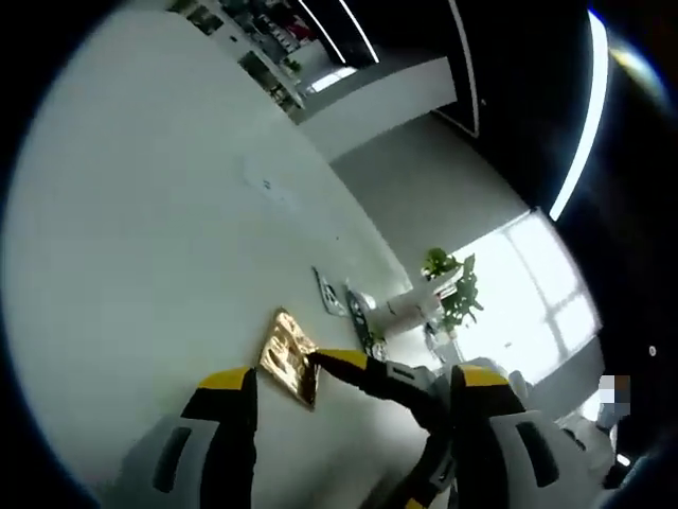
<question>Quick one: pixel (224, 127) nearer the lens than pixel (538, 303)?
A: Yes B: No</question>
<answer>A</answer>
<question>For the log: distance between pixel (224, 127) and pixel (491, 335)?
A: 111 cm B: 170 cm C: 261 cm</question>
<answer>C</answer>
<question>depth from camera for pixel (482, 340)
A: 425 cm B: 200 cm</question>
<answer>B</answer>
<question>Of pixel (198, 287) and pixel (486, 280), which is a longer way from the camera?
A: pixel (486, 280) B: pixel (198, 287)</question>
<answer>A</answer>
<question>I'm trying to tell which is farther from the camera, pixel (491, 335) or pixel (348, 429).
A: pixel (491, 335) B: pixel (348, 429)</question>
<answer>A</answer>
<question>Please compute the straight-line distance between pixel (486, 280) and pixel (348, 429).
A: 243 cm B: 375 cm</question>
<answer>A</answer>
